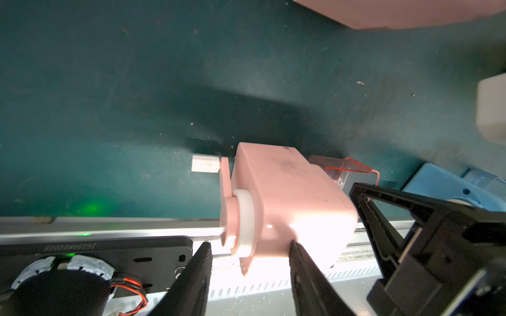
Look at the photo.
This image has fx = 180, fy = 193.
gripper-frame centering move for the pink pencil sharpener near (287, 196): 0.02 m to the right, 0.03 m up.
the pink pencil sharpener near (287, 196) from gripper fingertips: 0.04 m.
